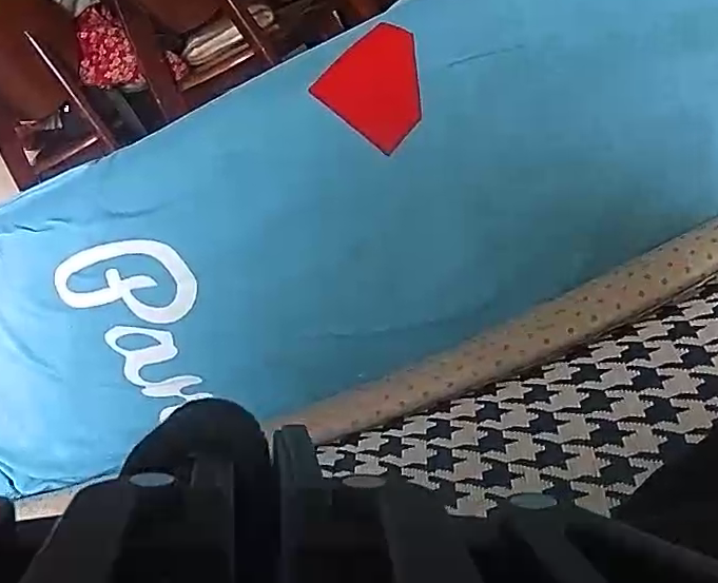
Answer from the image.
dist the garment @ (711, 507) to pixel (318, 263)? A rough figure will do.
Answer:
0.24 m
Work out how far pixel (663, 176) is from pixel (446, 422). A rough figure will do.
Answer:
0.16 m
how far pixel (39, 571) from pixel (377, 366)
A rough figure will do.
Answer:
0.35 m
How far is the garment @ (711, 507) from me, looking through this camera? A rough figure will do.
Answer:
0.24 m
Compute the depth of pixel (318, 263) in camera coordinates. A rough figure will do.
Answer:
0.41 m
Tell me how far into the scene pixel (446, 422) sits, measured from the camera. A rough figure will do.
Answer:
0.37 m
How far is pixel (154, 195) from me, looking through this camera? A rough figure will do.
Answer:
0.42 m
